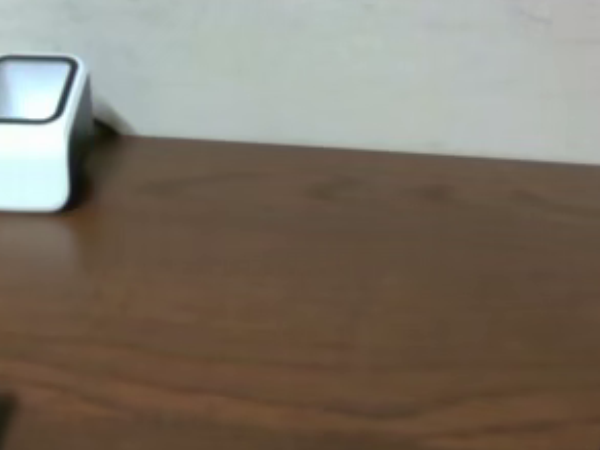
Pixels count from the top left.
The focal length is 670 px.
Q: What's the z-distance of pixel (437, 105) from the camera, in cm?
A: 57.4cm.
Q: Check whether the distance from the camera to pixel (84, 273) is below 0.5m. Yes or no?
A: Yes.
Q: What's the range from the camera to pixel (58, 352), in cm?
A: 35.1cm.
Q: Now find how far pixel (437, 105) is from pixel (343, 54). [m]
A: 0.091m.
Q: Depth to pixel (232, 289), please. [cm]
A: 41.3cm.
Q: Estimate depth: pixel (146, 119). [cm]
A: 59.5cm.
